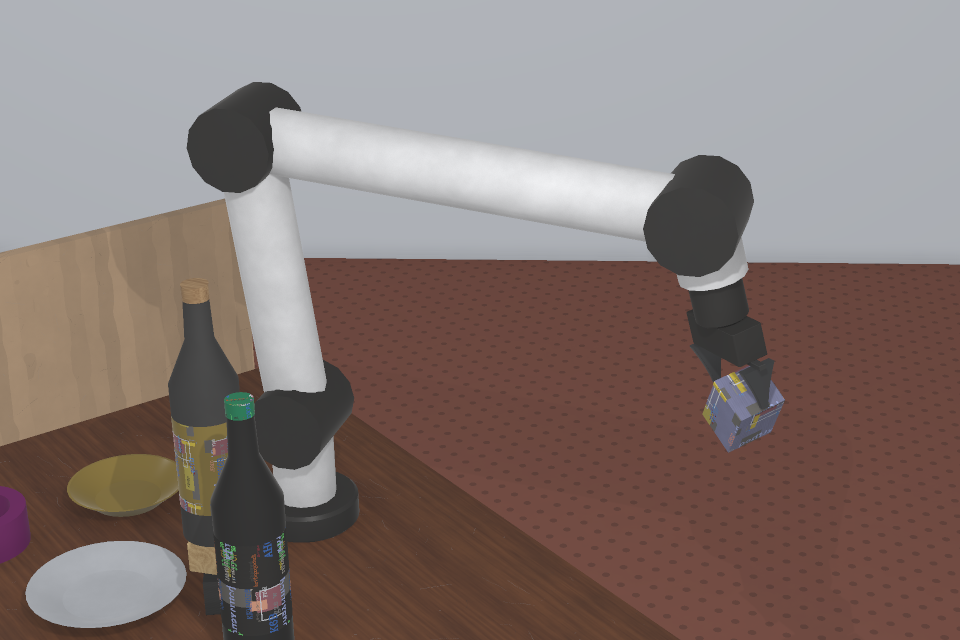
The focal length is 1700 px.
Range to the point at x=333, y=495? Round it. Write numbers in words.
Two hundred six centimetres.

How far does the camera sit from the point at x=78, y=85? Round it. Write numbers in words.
Four hundred forty-five centimetres.

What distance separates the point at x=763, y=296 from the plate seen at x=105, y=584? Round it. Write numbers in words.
Two hundred sixty-five centimetres.

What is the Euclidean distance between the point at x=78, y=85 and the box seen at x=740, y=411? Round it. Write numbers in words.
Three hundred three centimetres.

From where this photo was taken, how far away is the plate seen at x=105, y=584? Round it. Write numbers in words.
One hundred ninety-five centimetres.

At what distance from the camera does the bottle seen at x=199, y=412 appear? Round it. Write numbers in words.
One hundred eighty-one centimetres.

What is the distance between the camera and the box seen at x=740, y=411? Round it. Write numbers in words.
One hundred eighty-one centimetres.

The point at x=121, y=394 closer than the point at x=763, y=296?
Yes.

